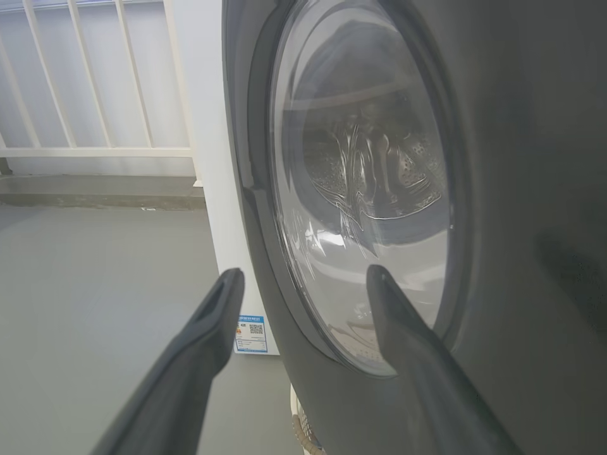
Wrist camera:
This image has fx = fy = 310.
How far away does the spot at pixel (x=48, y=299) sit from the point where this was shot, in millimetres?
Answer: 822 millimeters
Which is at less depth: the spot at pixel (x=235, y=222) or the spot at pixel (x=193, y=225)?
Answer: The spot at pixel (x=235, y=222)
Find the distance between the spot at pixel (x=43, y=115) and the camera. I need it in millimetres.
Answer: 1151 millimeters
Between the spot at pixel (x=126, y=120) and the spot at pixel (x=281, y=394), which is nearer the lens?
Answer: The spot at pixel (x=281, y=394)
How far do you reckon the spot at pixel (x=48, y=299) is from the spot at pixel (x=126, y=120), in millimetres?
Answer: 677 millimeters
